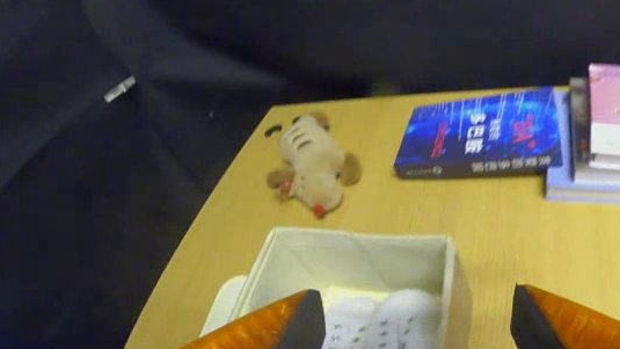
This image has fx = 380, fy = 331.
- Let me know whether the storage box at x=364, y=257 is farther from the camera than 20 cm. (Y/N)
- Y
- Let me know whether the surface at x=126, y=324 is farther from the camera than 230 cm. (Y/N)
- N
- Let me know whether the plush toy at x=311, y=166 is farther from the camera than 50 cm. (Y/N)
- Y
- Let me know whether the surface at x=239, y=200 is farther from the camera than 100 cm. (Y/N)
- N
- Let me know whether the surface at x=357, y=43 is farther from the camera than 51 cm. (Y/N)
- Y
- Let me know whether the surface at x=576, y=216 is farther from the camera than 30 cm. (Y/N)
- Y
